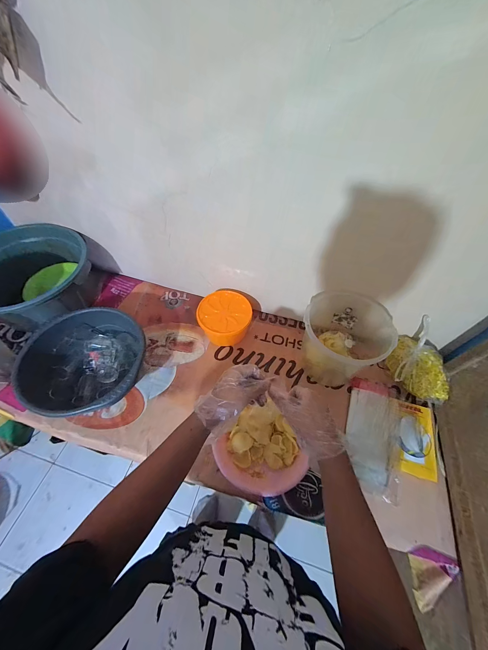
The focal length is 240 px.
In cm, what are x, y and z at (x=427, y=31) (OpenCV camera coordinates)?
(28.5, -45.7, 38.1)

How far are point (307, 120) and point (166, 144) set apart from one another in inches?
13.28

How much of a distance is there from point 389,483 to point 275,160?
35.22 inches

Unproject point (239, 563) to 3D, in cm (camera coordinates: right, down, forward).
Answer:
(-0.6, 32.7, 33.4)

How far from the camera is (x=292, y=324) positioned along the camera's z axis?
98.3 centimetres

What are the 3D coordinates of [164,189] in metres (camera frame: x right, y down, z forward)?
(-0.231, -0.393, 0.708)

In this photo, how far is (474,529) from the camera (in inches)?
22.64

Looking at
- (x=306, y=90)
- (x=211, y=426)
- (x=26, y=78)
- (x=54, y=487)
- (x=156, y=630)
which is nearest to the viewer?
(x=156, y=630)

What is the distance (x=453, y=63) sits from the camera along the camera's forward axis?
40.8 cm

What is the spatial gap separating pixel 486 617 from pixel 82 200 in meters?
1.510

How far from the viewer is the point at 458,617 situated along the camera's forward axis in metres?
0.574

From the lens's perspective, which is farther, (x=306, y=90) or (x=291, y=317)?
(x=291, y=317)

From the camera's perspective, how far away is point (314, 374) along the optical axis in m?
0.849

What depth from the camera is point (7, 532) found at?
1.157 metres

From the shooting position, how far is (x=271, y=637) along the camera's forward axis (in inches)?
8.67

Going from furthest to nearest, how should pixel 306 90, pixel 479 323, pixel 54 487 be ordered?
pixel 54 487, pixel 479 323, pixel 306 90

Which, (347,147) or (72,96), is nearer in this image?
(347,147)

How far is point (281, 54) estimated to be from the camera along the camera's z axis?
17.54 inches

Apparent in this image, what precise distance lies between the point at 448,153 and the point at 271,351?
2.260ft

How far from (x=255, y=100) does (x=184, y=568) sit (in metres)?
0.796

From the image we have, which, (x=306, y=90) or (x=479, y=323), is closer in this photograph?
(x=306, y=90)

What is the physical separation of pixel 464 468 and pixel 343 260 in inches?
25.12

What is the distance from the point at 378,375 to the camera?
0.917 meters
